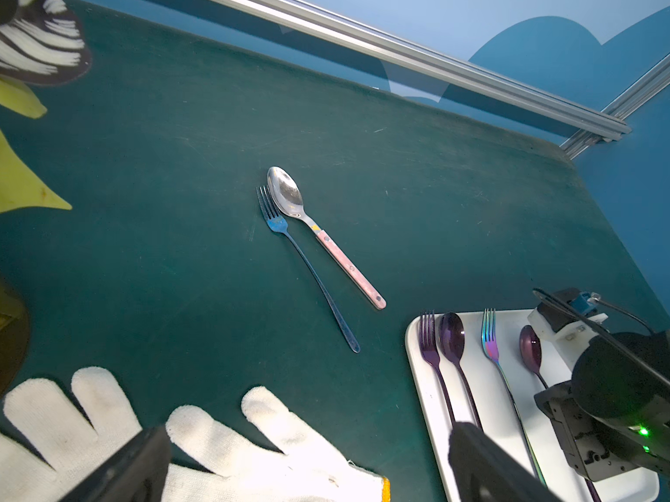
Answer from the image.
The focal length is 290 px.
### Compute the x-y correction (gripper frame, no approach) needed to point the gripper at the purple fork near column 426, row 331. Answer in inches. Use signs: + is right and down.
[5, 5]

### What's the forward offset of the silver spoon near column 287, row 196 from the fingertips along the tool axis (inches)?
11

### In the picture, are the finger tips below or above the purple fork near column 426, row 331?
below

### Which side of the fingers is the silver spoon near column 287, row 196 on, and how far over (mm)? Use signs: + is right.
-27

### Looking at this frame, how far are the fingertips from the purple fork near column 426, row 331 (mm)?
279

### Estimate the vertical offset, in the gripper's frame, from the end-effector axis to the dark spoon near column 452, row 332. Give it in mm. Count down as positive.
136

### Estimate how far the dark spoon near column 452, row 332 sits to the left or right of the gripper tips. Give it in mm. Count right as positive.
164

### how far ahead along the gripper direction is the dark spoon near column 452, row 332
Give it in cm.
20

